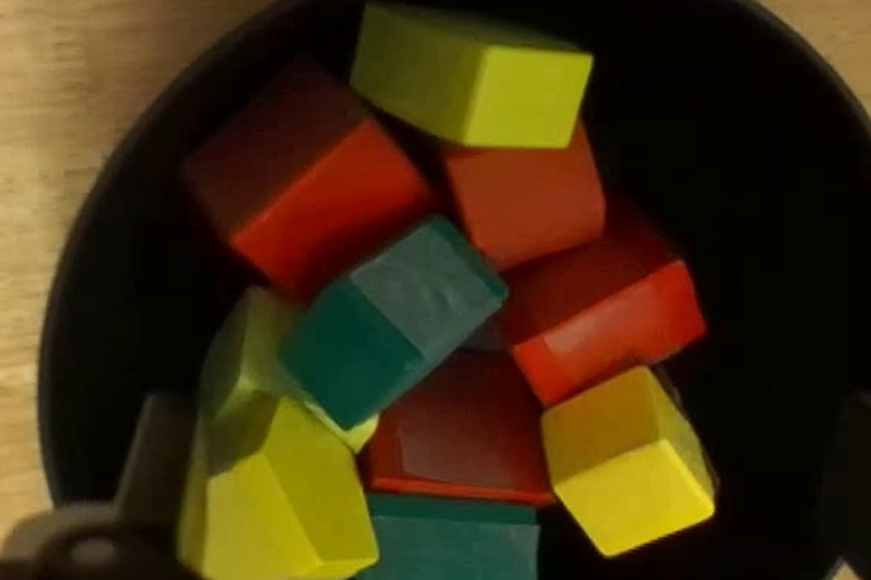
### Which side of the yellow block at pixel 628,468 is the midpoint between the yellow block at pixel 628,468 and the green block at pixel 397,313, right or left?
left

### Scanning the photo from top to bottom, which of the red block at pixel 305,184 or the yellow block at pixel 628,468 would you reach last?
the yellow block

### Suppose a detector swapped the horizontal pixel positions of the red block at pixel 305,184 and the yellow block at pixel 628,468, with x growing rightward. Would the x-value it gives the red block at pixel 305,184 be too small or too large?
too large

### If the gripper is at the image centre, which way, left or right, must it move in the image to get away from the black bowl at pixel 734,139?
left

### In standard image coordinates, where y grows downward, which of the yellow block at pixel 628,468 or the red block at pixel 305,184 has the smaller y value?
the red block

